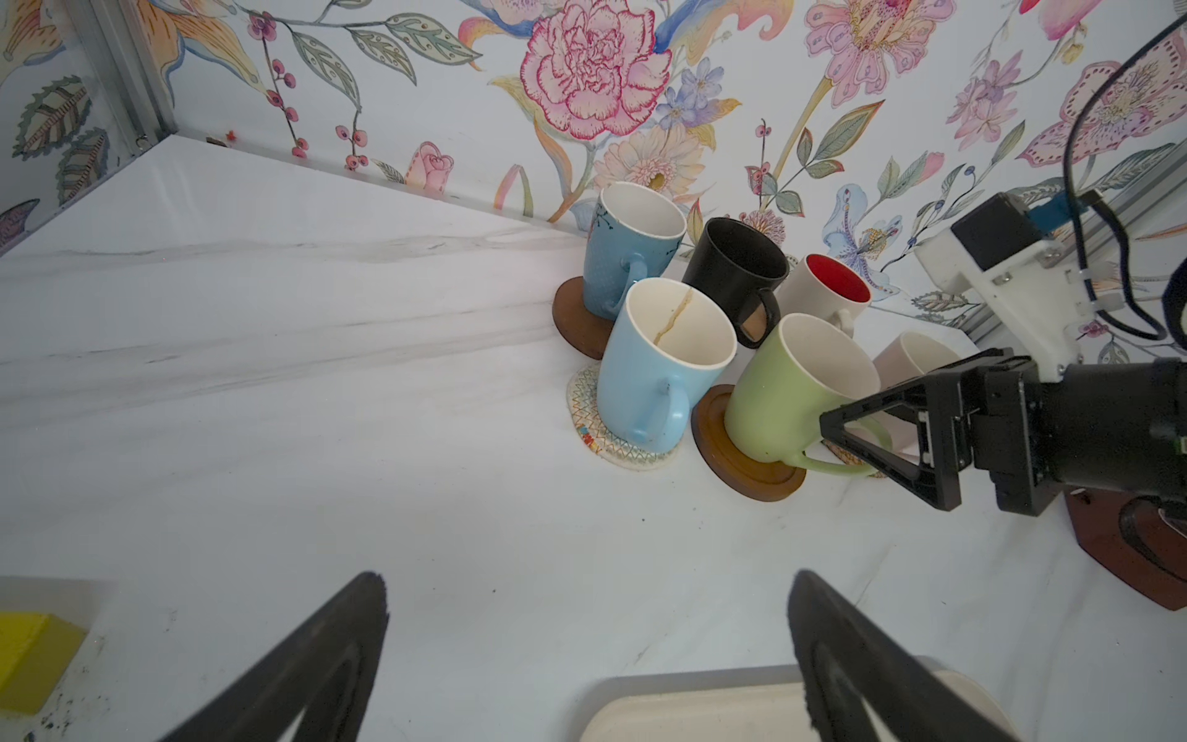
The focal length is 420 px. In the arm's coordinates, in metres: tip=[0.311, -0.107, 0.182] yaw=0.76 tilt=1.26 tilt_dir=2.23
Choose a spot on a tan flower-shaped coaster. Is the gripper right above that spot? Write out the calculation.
Tan flower-shaped coaster: pixel (620, 452)
Where the gripper would land: (489, 708)
Gap right in the image ~ 0.075 m
Gap up in the image ~ 0.152 m
Image right, in the arm's axes = (cos(yaw), sin(yaw)) = (cos(0.76), sin(0.76)) = (0.725, 0.689)
Image up, in the arm's axes = (-sin(yaw), cos(yaw)) = (-0.689, 0.725)
Move = gap right * image right + gap up * image up = 0.075 * (0.725, 0.689) + 0.152 * (-0.689, 0.725) = (-0.050, 0.162) m
Target = tip + move = (0.311, -0.107) + (-0.050, 0.162) = (0.261, 0.055) m
Length of the move = sqrt((-0.050)**2 + 0.162**2) = 0.170 m
Lined up (within 0.02 m)? 0.170 >= 0.02, so no
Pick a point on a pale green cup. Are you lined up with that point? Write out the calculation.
Pale green cup: pixel (793, 395)
Where the gripper would land: (489, 708)
Gap right in the image ~ 0.177 m
Gap up in the image ~ 0.163 m
Image right, in the arm's axes = (cos(yaw), sin(yaw)) = (cos(0.76), sin(0.76)) = (0.725, 0.689)
Image up, in the arm's axes = (-sin(yaw), cos(yaw)) = (-0.689, 0.725)
Move = gap right * image right + gap up * image up = 0.177 * (0.725, 0.689) + 0.163 * (-0.689, 0.725) = (0.016, 0.240) m
Target = tip + move = (0.311, -0.107) + (0.016, 0.240) = (0.327, 0.133) m
Length of the move = sqrt(0.016**2 + 0.240**2) = 0.241 m
Lined up (within 0.02 m)? 0.241 >= 0.02, so no
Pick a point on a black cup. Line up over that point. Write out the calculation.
Black cup: pixel (739, 269)
Where the gripper would land: (489, 708)
Gap right in the image ~ 0.155 m
Gap up in the image ~ 0.278 m
Image right, in the arm's axes = (cos(yaw), sin(yaw)) = (cos(0.76), sin(0.76)) = (0.725, 0.689)
Image up, in the arm's axes = (-sin(yaw), cos(yaw)) = (-0.689, 0.725)
Move = gap right * image right + gap up * image up = 0.155 * (0.725, 0.689) + 0.278 * (-0.689, 0.725) = (-0.079, 0.308) m
Target = tip + move = (0.311, -0.107) + (-0.079, 0.308) = (0.232, 0.201) m
Length of the move = sqrt((-0.079)**2 + 0.308**2) = 0.318 m
Lined up before the move (within 0.02 m)? 0.318 >= 0.02, so no
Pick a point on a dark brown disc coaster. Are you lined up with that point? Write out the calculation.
Dark brown disc coaster: pixel (756, 480)
Where the gripper would land: (489, 708)
Gap right in the image ~ 0.195 m
Gap up in the image ~ 0.147 m
Image right, in the arm's axes = (cos(yaw), sin(yaw)) = (cos(0.76), sin(0.76)) = (0.725, 0.689)
Image up, in the arm's axes = (-sin(yaw), cos(yaw)) = (-0.689, 0.725)
Move = gap right * image right + gap up * image up = 0.195 * (0.725, 0.689) + 0.147 * (-0.689, 0.725) = (0.040, 0.241) m
Target = tip + move = (0.311, -0.107) + (0.040, 0.241) = (0.351, 0.134) m
Length of the move = sqrt(0.040**2 + 0.241**2) = 0.244 m
Lined up (within 0.02 m)? 0.244 >= 0.02, so no
